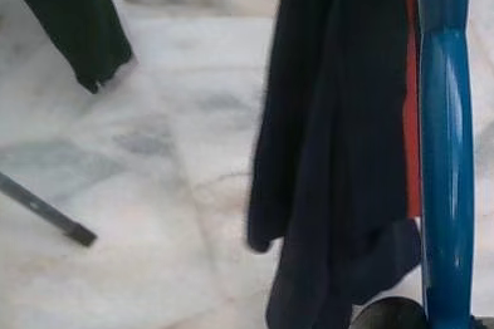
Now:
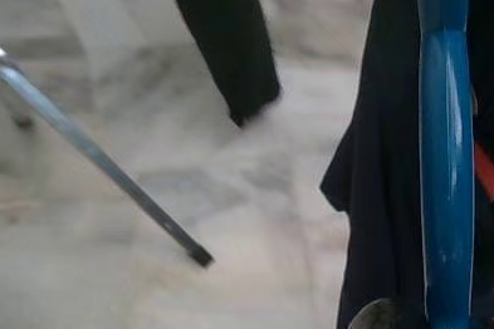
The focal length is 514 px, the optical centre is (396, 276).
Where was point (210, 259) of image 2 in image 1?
[92, 236]
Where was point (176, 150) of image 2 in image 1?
[31, 119]
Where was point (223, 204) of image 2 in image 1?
[97, 175]
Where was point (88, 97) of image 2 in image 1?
out of view
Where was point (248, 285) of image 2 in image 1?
[141, 260]
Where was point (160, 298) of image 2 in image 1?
[40, 286]
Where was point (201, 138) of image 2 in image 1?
[60, 104]
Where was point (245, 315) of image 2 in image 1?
[143, 292]
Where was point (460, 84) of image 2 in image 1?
on the gripper
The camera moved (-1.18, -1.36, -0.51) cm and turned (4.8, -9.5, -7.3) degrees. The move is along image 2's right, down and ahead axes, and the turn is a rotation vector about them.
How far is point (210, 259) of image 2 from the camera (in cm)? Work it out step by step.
Match in image 1: (92, 236)
Lens distortion: small
With the camera's turn undone = (92, 236) rotated by (-4.8, 9.5, 7.3) degrees = (203, 251)
Parallax in y = 251 − 259 = -8 px, too small to triangulate
Depth by eye ≈ 85.0 cm
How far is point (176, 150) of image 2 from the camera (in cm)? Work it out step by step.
Match in image 1: (31, 119)
Lens distortion: small
With the camera's turn undone = (31, 119) rotated by (-4.8, 9.5, 7.3) degrees = (170, 142)
Parallax in y = 142 − 150 = -8 px, too small to triangulate
Depth by eye ≈ 95.5 cm
